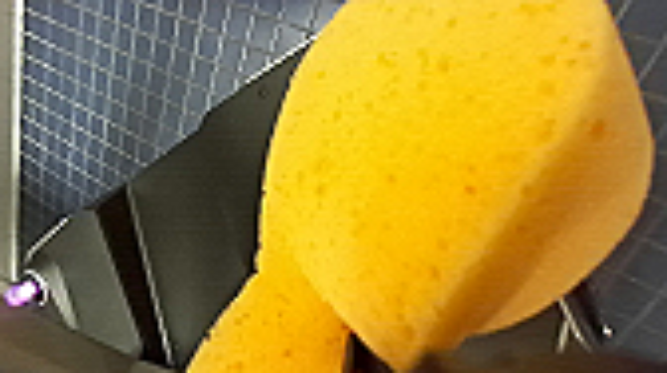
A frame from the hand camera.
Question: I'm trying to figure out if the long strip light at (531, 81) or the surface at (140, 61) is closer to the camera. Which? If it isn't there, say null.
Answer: null

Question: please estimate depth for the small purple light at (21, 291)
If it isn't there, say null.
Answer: 18.5 inches

